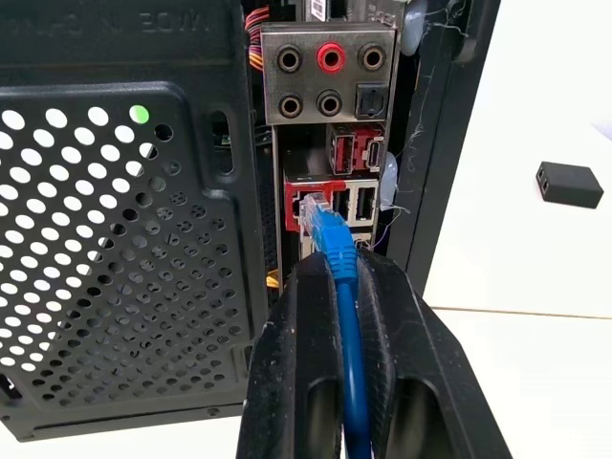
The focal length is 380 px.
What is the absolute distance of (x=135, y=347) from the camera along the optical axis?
0.548 ft

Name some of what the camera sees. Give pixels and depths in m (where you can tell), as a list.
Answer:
- red-framed port [291, 204]: 0.135 m
- blue ethernet cable [339, 250]

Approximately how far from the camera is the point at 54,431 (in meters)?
0.19

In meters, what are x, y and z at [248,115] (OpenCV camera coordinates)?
(-0.017, -0.037, 0.123)

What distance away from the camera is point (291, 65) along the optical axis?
111 millimetres

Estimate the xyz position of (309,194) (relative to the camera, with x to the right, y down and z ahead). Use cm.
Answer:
(0.3, -1.2, 13.5)

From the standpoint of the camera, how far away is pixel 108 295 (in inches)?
5.87

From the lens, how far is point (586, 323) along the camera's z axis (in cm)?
26.4

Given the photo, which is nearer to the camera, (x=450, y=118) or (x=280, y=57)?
(x=280, y=57)

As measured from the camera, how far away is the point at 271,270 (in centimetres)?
16.1

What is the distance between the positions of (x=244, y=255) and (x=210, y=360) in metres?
0.06

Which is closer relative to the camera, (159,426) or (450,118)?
(450,118)

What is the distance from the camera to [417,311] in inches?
2.69

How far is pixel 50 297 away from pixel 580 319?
323mm

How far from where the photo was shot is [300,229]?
13.7 centimetres

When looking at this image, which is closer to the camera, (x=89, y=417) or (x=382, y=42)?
(x=382, y=42)

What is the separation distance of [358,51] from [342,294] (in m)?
0.07

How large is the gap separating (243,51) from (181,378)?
0.15m
